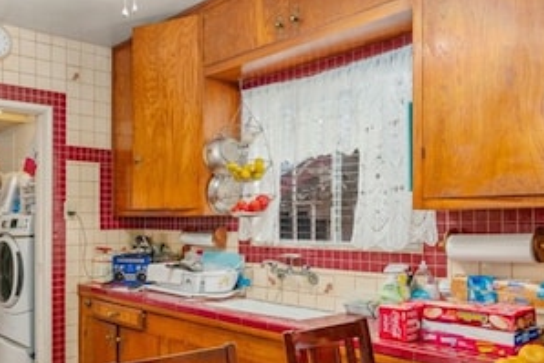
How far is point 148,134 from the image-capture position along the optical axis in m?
3.26

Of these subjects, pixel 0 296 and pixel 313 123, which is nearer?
pixel 313 123

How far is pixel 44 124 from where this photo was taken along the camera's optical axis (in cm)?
333

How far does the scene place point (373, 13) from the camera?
7.71 feet

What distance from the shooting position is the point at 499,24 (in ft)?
6.70

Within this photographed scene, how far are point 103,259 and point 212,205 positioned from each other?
3.31 feet

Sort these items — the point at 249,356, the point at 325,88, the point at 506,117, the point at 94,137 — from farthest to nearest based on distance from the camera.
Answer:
1. the point at 94,137
2. the point at 325,88
3. the point at 249,356
4. the point at 506,117

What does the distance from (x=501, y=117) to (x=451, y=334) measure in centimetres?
77

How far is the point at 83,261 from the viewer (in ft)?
11.3

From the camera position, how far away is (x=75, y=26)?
3287 mm

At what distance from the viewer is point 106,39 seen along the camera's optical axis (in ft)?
11.8

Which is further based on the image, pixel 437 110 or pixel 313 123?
pixel 313 123

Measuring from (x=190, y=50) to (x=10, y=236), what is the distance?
1866 mm

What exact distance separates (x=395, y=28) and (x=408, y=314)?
1.23m

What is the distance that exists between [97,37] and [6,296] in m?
1.99

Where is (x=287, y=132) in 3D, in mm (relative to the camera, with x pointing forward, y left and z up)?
(3078, -58, 268)

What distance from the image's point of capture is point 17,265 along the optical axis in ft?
11.2

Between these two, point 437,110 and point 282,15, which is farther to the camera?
point 282,15

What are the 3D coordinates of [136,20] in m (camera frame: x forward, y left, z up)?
(3.32, 0.87, 1.01)

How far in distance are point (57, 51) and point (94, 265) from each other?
1477 mm

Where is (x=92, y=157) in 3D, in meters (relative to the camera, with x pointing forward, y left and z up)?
(3.57, 1.26, 0.17)

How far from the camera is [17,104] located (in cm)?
317

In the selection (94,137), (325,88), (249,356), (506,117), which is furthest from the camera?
(94,137)
